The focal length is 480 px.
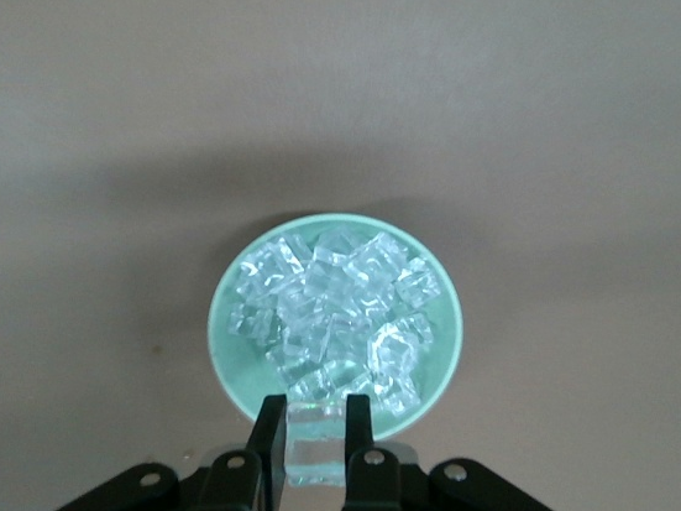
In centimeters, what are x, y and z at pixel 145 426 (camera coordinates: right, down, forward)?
(-13.3, 11.6, 32.8)

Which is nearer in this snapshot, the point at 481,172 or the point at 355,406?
the point at 355,406

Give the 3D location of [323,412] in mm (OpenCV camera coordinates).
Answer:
(-6, 53, 162)

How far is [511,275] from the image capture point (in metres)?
0.304

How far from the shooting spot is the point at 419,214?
0.292 metres

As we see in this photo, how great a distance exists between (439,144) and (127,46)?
18.4cm

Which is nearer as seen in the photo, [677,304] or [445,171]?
[445,171]

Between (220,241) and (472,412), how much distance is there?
0.674ft

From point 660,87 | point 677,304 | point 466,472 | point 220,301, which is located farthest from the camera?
point 677,304

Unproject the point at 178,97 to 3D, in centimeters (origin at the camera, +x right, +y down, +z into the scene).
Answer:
(-9.2, -9.0, 27.1)

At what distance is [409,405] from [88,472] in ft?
0.771

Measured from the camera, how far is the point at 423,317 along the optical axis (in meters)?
0.264

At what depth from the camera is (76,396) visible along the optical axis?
32.1 centimetres

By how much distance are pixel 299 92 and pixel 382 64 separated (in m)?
0.049

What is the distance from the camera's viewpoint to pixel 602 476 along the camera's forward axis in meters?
0.347

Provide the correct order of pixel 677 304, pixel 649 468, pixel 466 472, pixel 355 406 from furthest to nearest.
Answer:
pixel 649 468
pixel 677 304
pixel 355 406
pixel 466 472

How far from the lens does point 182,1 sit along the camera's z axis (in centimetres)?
25.7

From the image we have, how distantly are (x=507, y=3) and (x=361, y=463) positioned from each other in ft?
0.836

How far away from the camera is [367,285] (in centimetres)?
26.0

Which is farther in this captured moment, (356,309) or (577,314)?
(577,314)

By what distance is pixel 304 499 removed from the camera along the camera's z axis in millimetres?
346

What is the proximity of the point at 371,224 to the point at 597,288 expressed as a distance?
17.0 centimetres

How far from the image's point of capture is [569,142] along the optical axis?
28.2 cm
